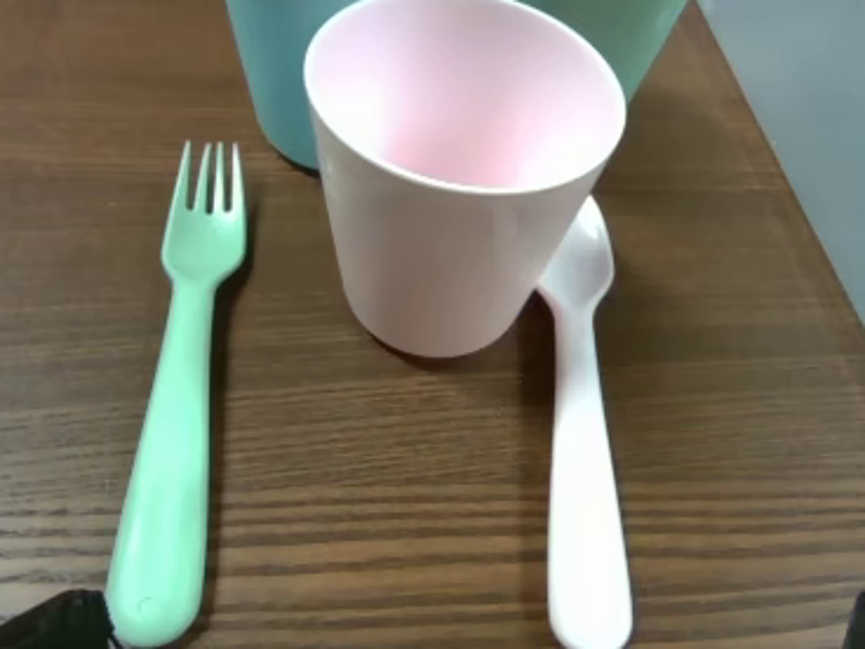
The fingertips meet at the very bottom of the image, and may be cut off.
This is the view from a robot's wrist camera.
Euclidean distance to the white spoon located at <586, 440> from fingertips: 13.0 cm
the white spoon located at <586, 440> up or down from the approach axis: down
